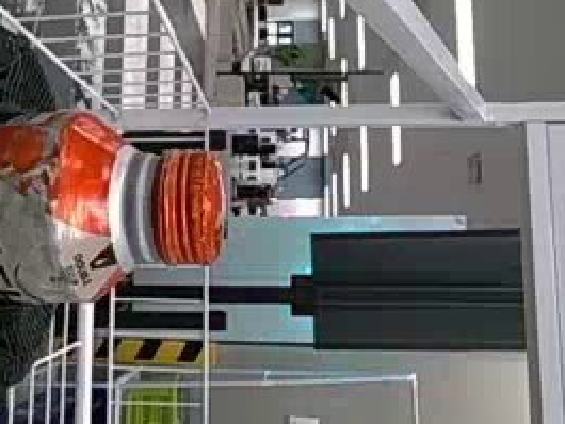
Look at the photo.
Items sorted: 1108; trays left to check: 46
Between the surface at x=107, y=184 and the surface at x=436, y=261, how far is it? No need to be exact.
1.3 meters
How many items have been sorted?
1108 items
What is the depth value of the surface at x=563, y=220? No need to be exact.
0.4 meters
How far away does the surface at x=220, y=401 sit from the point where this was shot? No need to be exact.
2.0 meters
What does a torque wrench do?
It tightens a bolt or nut to a chosen amount of turning force.
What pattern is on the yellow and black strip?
Stripes
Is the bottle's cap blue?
No, it's orange.
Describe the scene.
The view is turned on its side and shows a capped bottle close to the camera, among white wire racks or baskets. Behind it is a large indoor space with rows of ceiling lights, a dark screen-like panel and some greenery in the distance.
